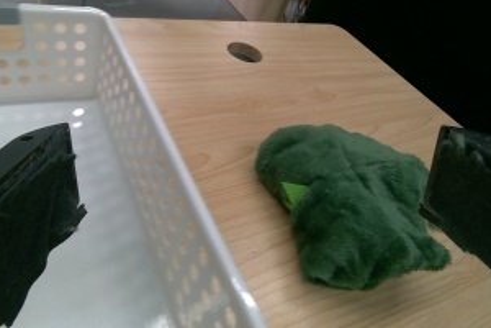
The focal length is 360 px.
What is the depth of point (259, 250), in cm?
26.1
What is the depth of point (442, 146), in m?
0.081
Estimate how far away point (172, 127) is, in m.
0.336
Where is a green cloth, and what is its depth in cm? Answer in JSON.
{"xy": [365, 241], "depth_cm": 22.9}
